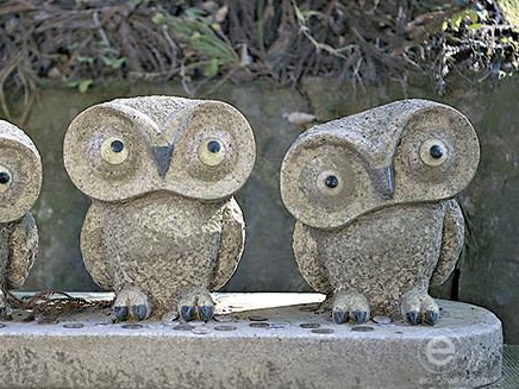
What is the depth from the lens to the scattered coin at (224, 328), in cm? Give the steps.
Edges: (214, 327), (236, 327)
True span parallel to the image plane: about 5.4 cm
Apparent span = 236 - 214 = 22 px
Focal length: about 840 px
Depth = focal length * true span / apparent span = 840 * 5.4 / 22 = 206.2 cm
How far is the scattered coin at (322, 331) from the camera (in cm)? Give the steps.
Edges: (310, 331), (334, 331)
True span parallel to the image plane: about 5.4 cm
Apparent span = 334 - 310 = 24 px
Depth = focal length * true span / apparent span = 840 * 5.4 / 24 = 189.0 cm
